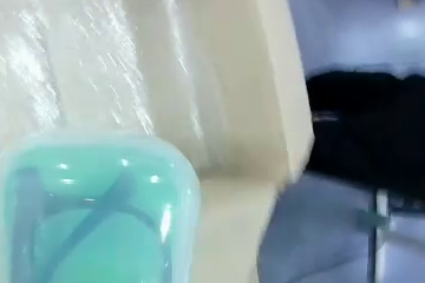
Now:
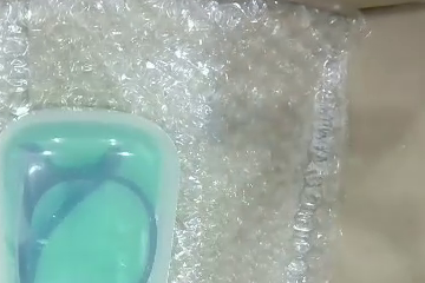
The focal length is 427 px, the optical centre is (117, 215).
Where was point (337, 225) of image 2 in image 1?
[190, 3]
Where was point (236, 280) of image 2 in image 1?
[152, 42]
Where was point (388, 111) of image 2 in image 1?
out of view
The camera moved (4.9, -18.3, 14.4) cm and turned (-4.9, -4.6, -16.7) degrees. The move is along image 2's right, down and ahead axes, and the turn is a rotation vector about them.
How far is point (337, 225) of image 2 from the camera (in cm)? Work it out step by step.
In image 1: (190, 3)
Lens distortion: too large to triangulate
Depth ~ 16.1 cm
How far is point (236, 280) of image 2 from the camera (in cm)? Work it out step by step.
In image 1: (152, 42)
Lens distortion: too large to triangulate
Depth ~ 17.6 cm
